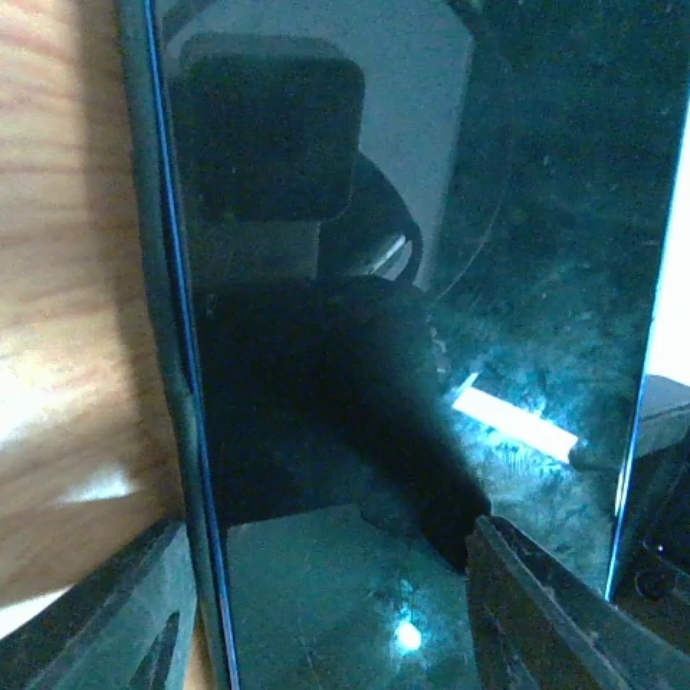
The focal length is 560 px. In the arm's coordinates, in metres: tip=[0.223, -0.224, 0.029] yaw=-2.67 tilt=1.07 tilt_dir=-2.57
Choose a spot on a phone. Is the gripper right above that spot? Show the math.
Phone: pixel (396, 190)
Going straight down, the gripper lands at: (331, 552)
Offset right in the image ≈ 0.012 m
Offset up in the image ≈ 0.058 m
Image right, in the arm's axes = (cos(yaw), sin(yaw)) = (cos(-2.67), sin(-2.67)) = (-0.891, -0.454)
Image up, in the arm's axes = (-sin(yaw), cos(yaw)) = (0.454, -0.891)
Move = offset right · image right + offset up · image up = 0.012 · (-0.891, -0.454) + 0.058 · (0.454, -0.891) = (0.016, -0.057) m
Target = tip + move = (0.223, -0.224) + (0.016, -0.057) = (0.239, -0.281) m
Length of the move = √(0.016² + (-0.057)²) = 0.059 m
Lined up (within 0.02 m)? 0.059 ≥ 0.02, so no
